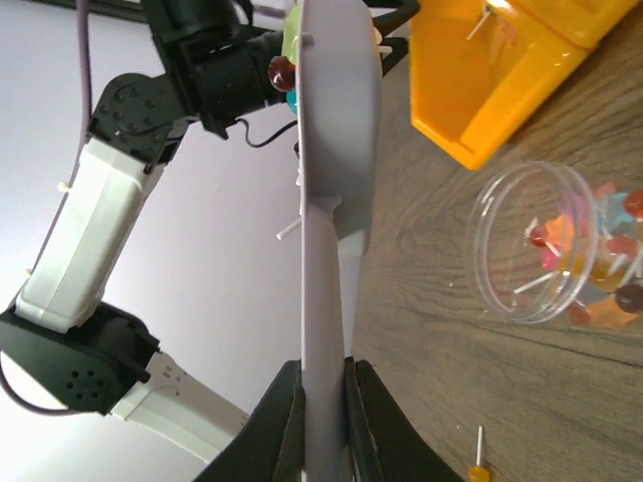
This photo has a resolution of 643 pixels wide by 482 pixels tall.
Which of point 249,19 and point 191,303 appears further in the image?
point 191,303

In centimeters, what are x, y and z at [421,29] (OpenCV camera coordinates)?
(9.4, -19.5, 35.8)

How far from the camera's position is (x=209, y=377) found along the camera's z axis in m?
0.766

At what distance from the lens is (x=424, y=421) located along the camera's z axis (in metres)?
0.408

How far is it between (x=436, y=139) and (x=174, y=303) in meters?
0.622

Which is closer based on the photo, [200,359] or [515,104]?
[515,104]

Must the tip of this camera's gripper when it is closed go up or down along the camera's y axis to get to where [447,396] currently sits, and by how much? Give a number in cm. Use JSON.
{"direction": "down", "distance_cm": 11.2}

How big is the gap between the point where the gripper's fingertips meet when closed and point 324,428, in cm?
2.3

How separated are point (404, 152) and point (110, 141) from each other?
1.350ft

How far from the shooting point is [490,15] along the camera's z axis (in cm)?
36.2

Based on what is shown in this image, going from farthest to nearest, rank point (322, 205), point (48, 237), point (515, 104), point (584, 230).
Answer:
point (48, 237) > point (515, 104) > point (584, 230) > point (322, 205)

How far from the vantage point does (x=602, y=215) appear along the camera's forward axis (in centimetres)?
20.7

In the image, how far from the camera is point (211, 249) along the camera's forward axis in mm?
793

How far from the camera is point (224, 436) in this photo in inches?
16.42

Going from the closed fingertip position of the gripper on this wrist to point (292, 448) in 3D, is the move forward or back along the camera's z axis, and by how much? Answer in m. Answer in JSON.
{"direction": "back", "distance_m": 0.034}

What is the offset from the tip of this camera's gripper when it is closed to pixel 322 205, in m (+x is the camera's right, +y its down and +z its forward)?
(-0.001, -0.045, 0.020)

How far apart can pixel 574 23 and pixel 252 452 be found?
0.263 metres

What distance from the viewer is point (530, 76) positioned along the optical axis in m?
0.244

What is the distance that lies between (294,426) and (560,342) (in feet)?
0.769

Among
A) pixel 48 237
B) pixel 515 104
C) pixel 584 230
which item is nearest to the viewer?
pixel 584 230

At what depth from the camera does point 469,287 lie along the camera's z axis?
354mm

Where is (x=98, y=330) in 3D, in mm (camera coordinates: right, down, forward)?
(-220, 90, 389)

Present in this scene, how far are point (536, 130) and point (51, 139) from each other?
0.829 metres

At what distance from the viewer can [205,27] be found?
0.307m

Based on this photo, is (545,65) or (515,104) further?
(515,104)

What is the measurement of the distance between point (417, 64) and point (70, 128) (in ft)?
2.318

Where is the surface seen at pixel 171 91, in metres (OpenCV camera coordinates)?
(-0.118, -0.119, 0.310)
